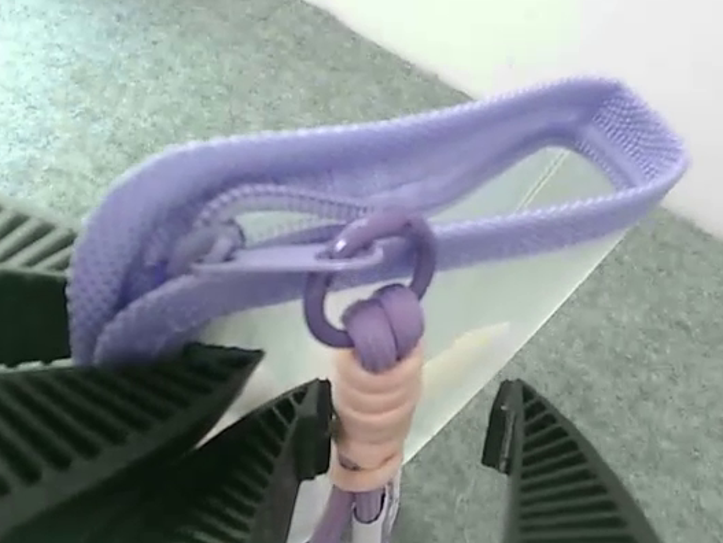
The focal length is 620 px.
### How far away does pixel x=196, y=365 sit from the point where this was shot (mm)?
~111 millimetres

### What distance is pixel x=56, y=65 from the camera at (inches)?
~16.5 inches

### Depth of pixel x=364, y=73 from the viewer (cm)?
~47.6 centimetres

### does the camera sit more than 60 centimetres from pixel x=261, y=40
no

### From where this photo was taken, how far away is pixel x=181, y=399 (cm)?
~10.1 centimetres

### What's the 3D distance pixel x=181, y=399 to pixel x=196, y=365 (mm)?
~10 millimetres

